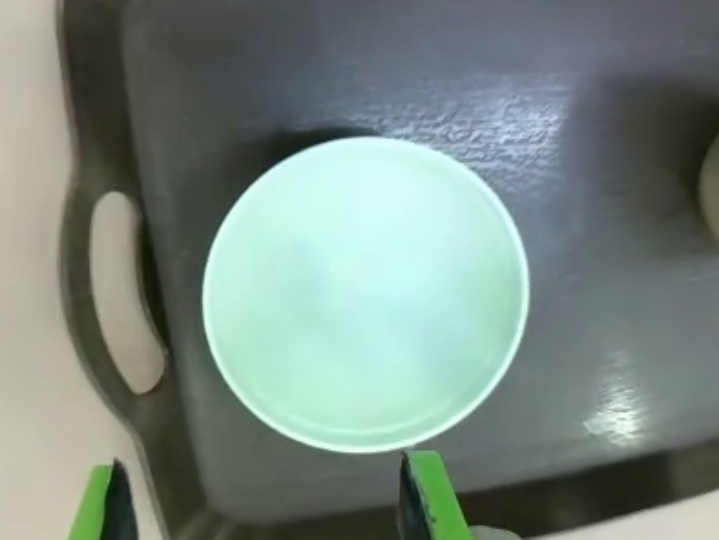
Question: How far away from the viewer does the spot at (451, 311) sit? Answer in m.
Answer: 0.236 m

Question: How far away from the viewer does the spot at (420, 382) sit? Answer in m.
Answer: 0.240 m

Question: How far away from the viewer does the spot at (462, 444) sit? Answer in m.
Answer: 0.307 m

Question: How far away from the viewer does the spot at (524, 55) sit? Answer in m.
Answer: 0.266 m

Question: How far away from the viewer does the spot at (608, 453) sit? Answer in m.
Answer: 0.320 m

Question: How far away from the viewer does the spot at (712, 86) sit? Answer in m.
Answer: 0.279 m

